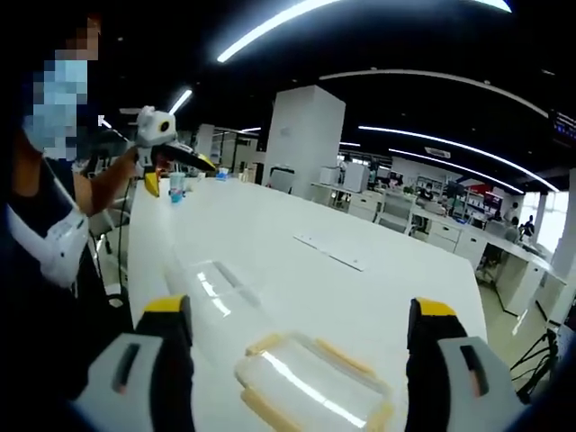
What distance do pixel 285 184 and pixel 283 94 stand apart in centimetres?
250.1

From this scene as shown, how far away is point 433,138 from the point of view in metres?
3.659

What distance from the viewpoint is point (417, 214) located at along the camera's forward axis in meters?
2.028

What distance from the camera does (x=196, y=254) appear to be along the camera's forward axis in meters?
0.472

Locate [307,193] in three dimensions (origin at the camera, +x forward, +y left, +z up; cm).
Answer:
(337.9, -16.5, 46.5)

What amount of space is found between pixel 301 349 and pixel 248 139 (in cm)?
621.4

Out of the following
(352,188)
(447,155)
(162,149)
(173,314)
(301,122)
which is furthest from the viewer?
(447,155)

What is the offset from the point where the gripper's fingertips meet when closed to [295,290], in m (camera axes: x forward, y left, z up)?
(0.284, 0.017, -0.107)

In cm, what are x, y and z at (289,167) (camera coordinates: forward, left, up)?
(338.6, 16.0, 93.6)

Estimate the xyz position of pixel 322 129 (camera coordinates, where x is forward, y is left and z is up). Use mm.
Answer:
(3294, -464, 1702)

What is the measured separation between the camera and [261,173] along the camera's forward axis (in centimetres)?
421.0

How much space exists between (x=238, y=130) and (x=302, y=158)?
136.77 inches

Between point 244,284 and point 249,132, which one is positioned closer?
point 244,284

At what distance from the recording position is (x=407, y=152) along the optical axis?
17.459 feet

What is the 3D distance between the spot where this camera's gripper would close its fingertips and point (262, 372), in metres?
0.189

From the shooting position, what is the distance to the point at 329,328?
307mm

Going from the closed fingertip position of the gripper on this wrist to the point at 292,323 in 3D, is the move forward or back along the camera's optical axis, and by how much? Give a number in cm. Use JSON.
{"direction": "forward", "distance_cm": 18.4}

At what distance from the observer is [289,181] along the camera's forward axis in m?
2.053

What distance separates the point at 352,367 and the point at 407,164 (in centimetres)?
660.5

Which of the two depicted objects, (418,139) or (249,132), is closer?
(418,139)

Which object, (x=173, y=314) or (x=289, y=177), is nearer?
(x=173, y=314)

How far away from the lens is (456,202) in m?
4.176

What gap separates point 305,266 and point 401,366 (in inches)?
14.35

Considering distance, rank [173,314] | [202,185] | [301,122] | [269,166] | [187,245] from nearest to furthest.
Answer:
[173,314]
[187,245]
[202,185]
[301,122]
[269,166]

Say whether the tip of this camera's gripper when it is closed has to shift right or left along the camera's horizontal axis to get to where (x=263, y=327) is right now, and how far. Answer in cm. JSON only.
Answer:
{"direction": "left", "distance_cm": 7.2}

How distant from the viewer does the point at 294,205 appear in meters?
1.218

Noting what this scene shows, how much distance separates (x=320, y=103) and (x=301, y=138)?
80.6 cm
